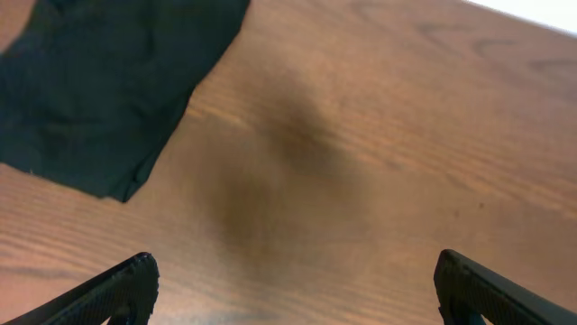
I'd like the distance from the camera to the spot at pixel (487, 217). Give it in cm. Reply in plain English. About 35.2 cm.
Where along the depth axis is the spot at pixel (421, 88), counting from the camera (cm)? Reply in plain English. 40.5 cm, roughly.
Range to the spot at pixel (15, 41) (cm)? Reply in plain English. Close to 28.2 cm.
Compute the norm of the vector from the spot at pixel (357, 260) to the spot at pixel (398, 194). Give it in cm. Reply in plain English. roughly 9.3 cm
Estimate, in the real 3D scene, the distance from the spot at pixel (15, 41) to the spot at pixel (297, 218). Give it in cm. Reply in plain English. That's roughly 32.7 cm.
Is the spot at pixel (487, 284) farther from the camera than the spot at pixel (398, 194), or is it the other way around? Reply in plain English. The spot at pixel (398, 194) is the farther one.
What is the distance between the camera and the spot at pixel (297, 218) (cm)? Reply in plain English. About 31.0 cm from the camera.
how far away is the spot at pixel (357, 260) from the camera in this shot
Give it in cm. Reply in plain English. 30.6 cm, roughly.
